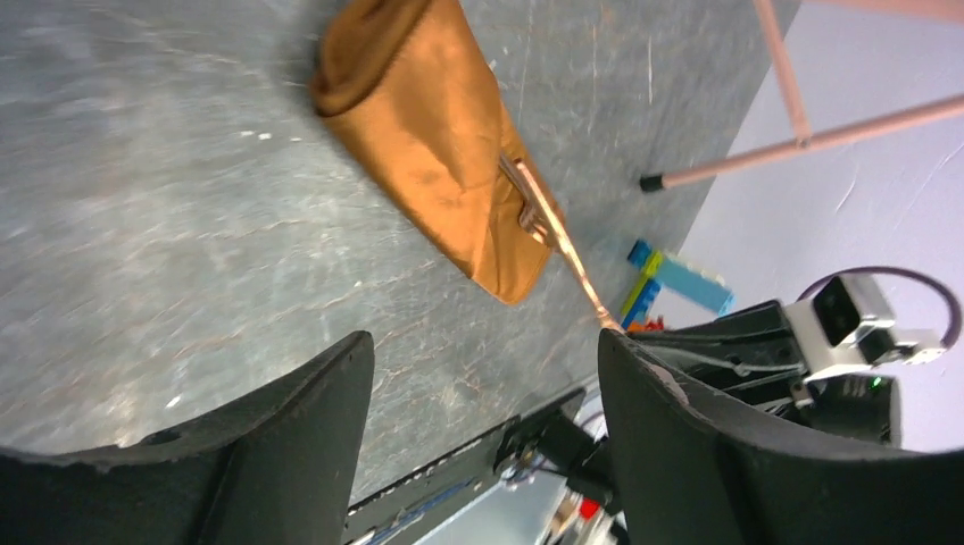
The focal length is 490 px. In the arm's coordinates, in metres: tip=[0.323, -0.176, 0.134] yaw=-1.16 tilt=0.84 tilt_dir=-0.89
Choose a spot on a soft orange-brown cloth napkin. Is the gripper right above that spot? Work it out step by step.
Soft orange-brown cloth napkin: pixel (402, 85)
Spot straight below the gripper: (273, 193)
Error right in the image ≈ 0.053 m
Error up in the image ≈ 0.040 m
Image right, in the arm's axes = (cos(yaw), sin(yaw)) = (cos(-1.16), sin(-1.16)) = (0.399, -0.917)
Image up, in the arm's axes = (-sin(yaw), cos(yaw)) = (0.917, 0.399)
Move = error right × image right + error up × image up = 0.053 × (0.399, -0.917) + 0.040 × (0.917, 0.399) = (0.058, -0.033) m
Goal = tip + move = (0.323, -0.176) + (0.058, -0.033) = (0.381, -0.209) m
Length of the move = √(0.058² + (-0.033)²) = 0.067 m
Lined up (within 0.02 m)? 0.067 ≥ 0.02, so no
